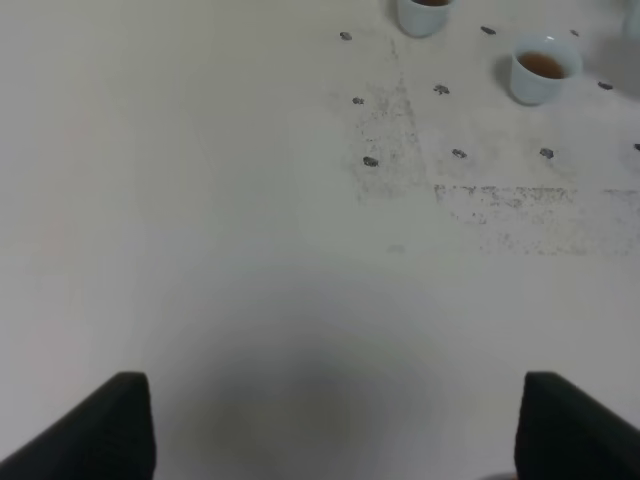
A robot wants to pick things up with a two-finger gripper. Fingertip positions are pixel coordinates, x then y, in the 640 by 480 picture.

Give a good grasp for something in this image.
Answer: [[491, 63], [577, 102]]

